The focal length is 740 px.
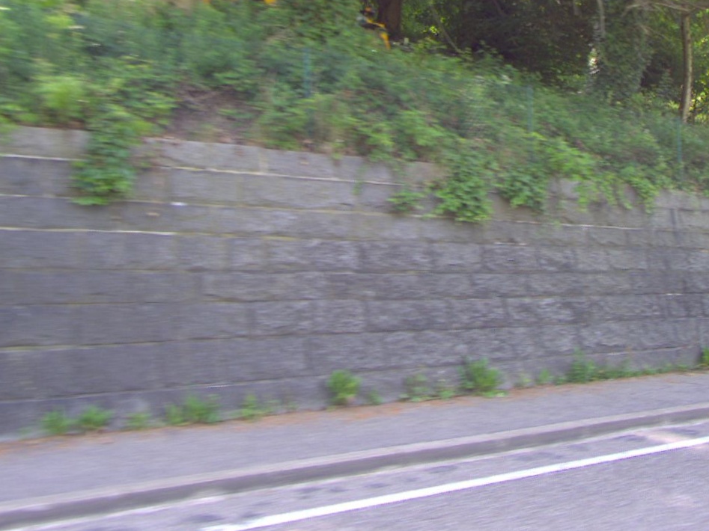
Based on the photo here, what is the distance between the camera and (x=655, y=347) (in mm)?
9541

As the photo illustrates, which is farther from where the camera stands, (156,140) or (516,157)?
(516,157)

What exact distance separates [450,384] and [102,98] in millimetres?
4407

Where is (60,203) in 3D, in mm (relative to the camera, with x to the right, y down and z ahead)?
(-2432, -491, 6087)

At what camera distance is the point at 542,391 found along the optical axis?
767 centimetres

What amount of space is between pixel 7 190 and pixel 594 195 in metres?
6.81

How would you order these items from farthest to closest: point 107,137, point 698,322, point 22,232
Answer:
1. point 698,322
2. point 107,137
3. point 22,232

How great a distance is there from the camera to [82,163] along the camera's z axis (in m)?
6.06

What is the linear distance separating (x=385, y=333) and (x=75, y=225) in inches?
122

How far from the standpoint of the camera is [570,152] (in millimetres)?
9619

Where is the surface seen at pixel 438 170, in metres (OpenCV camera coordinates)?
(0.92, -1.00, 8.13)

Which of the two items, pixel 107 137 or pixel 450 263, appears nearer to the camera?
pixel 107 137

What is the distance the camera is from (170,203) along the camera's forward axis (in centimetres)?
657

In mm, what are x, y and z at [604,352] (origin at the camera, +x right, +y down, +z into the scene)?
(3062, 1028, 9039)

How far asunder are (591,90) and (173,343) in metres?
9.78

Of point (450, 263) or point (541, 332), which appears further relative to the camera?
point (541, 332)

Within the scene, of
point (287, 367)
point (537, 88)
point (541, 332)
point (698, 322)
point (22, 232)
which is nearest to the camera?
point (22, 232)

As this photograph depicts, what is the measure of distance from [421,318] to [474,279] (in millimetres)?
848

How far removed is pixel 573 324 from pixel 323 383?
355cm

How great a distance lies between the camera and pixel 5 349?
5.67 meters

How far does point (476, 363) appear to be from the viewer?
7.84m

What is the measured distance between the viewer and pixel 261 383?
6.62m

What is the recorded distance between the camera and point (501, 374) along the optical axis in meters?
8.17
